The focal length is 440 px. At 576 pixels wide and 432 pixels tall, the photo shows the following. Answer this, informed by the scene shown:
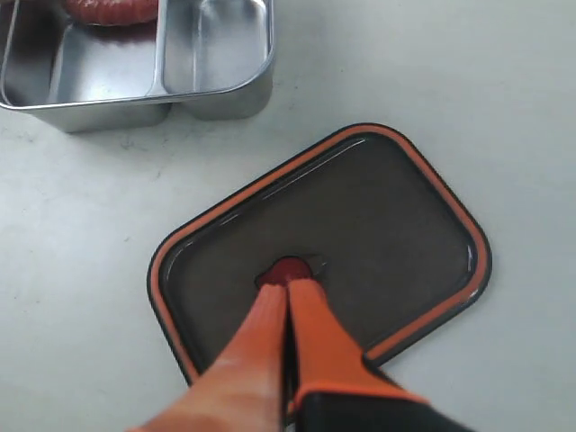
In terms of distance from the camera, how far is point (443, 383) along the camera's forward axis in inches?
11.31

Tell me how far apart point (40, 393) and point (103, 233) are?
120 mm

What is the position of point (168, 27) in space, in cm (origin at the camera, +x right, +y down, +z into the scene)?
(-9.1, -13.1, 34.5)

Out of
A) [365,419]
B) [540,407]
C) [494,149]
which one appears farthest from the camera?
[494,149]

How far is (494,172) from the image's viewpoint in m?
0.326

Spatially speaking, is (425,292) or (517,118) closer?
(425,292)

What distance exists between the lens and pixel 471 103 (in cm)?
34.6

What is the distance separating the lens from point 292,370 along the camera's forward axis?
0.105 metres

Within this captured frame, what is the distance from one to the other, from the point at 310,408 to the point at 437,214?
0.269 metres

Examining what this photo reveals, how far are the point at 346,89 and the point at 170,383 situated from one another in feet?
0.842

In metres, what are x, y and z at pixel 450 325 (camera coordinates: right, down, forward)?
(0.108, 0.085, 0.297)

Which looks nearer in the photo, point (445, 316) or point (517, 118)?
point (445, 316)

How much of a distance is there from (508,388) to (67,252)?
0.326 m

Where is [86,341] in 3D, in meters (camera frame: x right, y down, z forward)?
(-0.145, 0.105, 0.325)

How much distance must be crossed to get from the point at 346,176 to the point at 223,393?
27.0 centimetres

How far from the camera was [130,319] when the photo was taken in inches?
12.80

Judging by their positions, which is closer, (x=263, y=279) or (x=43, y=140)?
(x=263, y=279)

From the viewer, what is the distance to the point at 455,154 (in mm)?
334

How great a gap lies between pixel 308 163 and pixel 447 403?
0.184 m

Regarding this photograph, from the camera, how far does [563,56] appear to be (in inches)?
13.79

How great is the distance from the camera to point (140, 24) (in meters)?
0.403

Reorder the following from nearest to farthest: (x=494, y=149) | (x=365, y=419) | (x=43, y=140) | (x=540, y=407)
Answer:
1. (x=365, y=419)
2. (x=540, y=407)
3. (x=494, y=149)
4. (x=43, y=140)

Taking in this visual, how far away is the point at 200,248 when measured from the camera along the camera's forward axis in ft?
1.075
